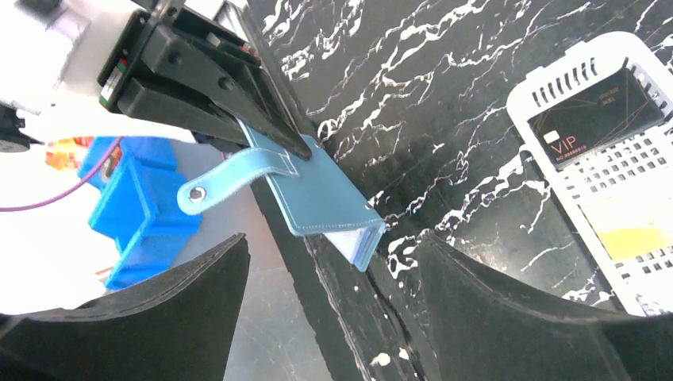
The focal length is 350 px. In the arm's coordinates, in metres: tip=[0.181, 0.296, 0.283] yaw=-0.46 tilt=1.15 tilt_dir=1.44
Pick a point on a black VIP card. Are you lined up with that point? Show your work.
Black VIP card: at (610, 111)
Where the gripper would land if it went straight down: (482, 246)
Offset right in the image ≈ 0.122 m
Offset up in the image ≈ 0.114 m
Image right, in the arm's axes = (cos(yaw), sin(yaw)) = (cos(-0.46), sin(-0.46)) = (0.896, -0.444)
Image up, in the arm's axes = (-sin(yaw), cos(yaw)) = (0.444, 0.896)
Move = offset right × image right + offset up × image up = 0.122 × (0.896, -0.444) + 0.114 × (0.444, 0.896) = (0.160, 0.048) m
Target = tip + move = (0.181, 0.296) + (0.160, 0.048) = (0.341, 0.344) m
Distance to move = √(0.160² + 0.048²) = 0.167 m
Lined up (within 0.02 m)? 0.167 ≥ 0.02, so no
